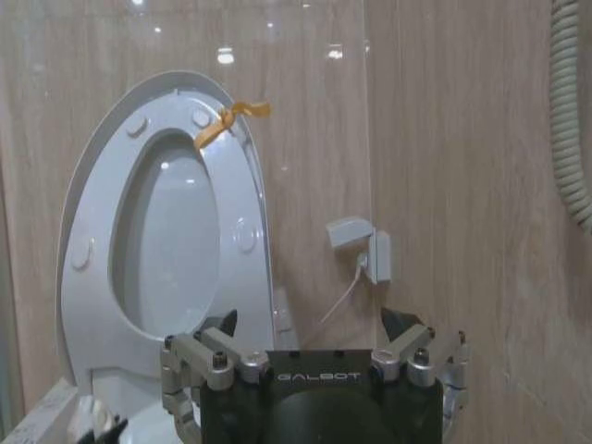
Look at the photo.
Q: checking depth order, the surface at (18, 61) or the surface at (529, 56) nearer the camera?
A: the surface at (529, 56)
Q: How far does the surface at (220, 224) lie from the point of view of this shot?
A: 534 millimeters
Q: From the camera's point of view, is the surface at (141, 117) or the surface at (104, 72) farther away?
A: the surface at (104, 72)
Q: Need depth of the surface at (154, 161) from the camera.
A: 593 millimeters
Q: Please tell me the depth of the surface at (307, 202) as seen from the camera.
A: 840 millimeters
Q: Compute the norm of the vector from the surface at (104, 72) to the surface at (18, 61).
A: 234 millimeters
